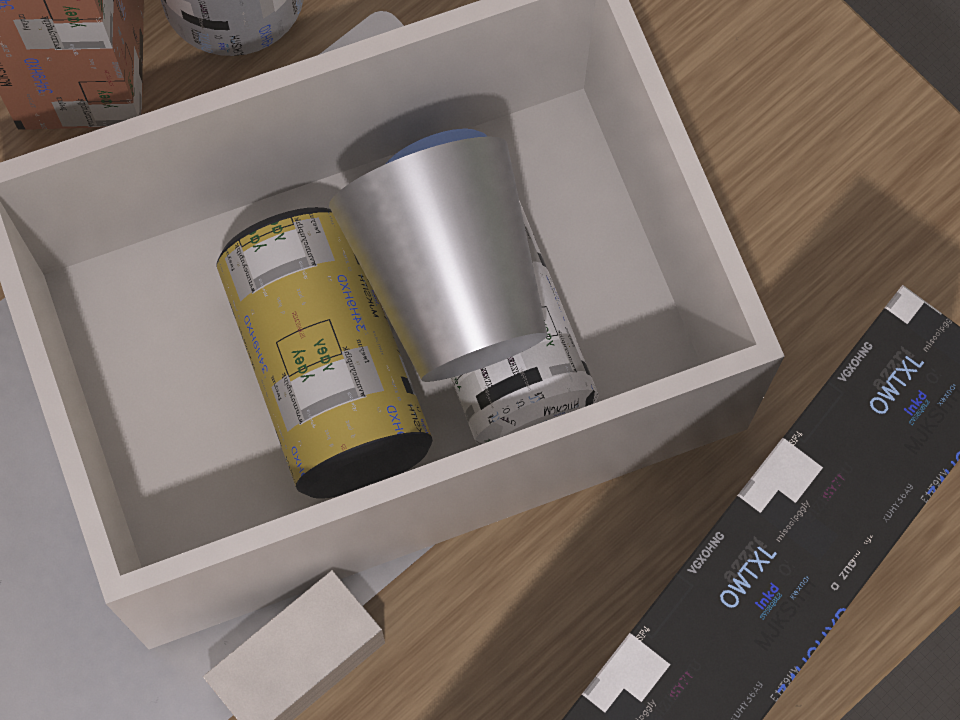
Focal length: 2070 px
**Question:** distance camera the can at (322, 354)
A rough figure will do.
**Answer:** 36in

**Question:** How far from the cup at (447, 255) is the block at (297, 654)? A rough figure will do.
**Answer:** 8in

**Question:** Please verify whether the lens is less than 70in from the block at (297, 654).
**Answer:** yes

